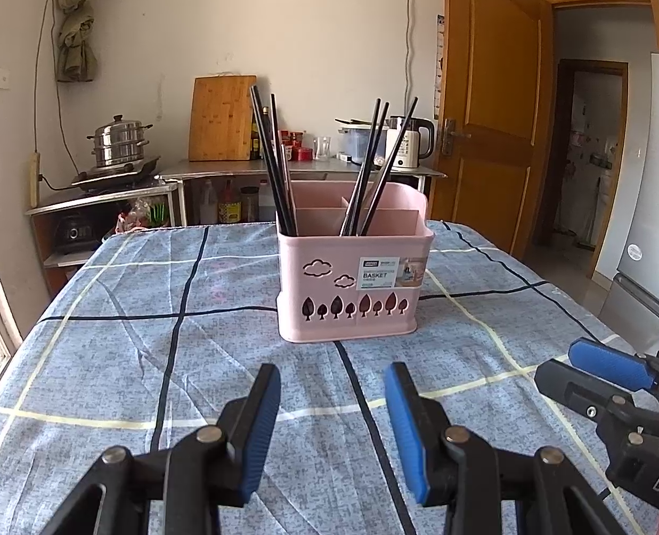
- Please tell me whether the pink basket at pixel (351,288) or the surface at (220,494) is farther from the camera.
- Comparing the surface at (220,494) and the pink basket at pixel (351,288), the more distant object is the pink basket at pixel (351,288).
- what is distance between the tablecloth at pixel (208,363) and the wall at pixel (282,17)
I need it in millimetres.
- From the tablecloth at pixel (208,363) to the wall at pixel (282,17) it is 1711 mm.
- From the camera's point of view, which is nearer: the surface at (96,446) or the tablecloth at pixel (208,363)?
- Looking at the surface at (96,446) and the tablecloth at pixel (208,363), what sits nearer the lens is the surface at (96,446).
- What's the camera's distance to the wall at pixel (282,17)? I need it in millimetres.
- In camera coordinates, the wall at pixel (282,17) has a depth of 1299 mm.
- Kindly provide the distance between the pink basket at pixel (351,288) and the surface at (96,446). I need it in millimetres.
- distance from the pink basket at pixel (351,288) to the surface at (96,446) is roughly 265 mm
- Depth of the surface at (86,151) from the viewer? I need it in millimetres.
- In camera coordinates, the surface at (86,151) has a depth of 1295 mm.
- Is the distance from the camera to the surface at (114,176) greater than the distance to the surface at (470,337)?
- yes
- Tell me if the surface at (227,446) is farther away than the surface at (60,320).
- no
